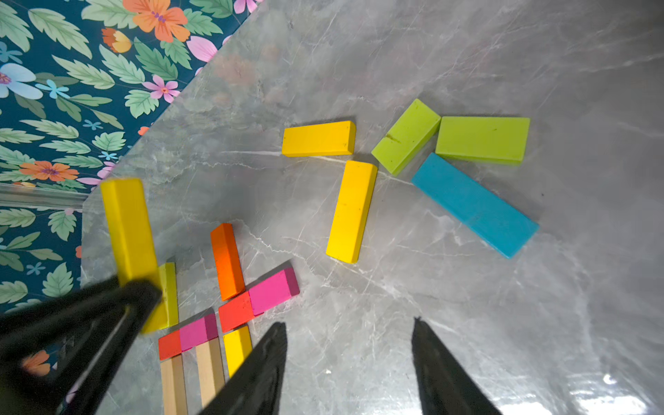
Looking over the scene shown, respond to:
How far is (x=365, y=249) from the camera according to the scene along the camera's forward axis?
226 mm

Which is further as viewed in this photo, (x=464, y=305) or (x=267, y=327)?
(x=267, y=327)

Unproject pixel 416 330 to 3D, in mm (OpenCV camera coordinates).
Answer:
(30, 47, 91)

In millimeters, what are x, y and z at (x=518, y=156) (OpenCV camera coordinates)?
(127, -31, 165)

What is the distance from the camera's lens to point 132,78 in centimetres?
41.2

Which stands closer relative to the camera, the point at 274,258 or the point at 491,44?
the point at 491,44

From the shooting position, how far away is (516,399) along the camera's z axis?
0.160 m

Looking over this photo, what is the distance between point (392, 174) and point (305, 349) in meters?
0.191

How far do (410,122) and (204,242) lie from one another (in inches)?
13.01

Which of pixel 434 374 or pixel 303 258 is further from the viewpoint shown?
pixel 303 258

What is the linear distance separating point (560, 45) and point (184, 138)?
0.505 m

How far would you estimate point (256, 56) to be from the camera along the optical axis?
347mm

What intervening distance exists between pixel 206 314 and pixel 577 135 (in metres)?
0.437

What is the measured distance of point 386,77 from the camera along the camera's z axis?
239mm

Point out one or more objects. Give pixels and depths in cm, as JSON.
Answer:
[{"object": "orange block", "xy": [226, 261], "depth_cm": 30.2}]

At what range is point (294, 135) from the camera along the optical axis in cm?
27.0

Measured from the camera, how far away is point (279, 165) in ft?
0.971

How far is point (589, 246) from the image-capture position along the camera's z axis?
15.2 centimetres
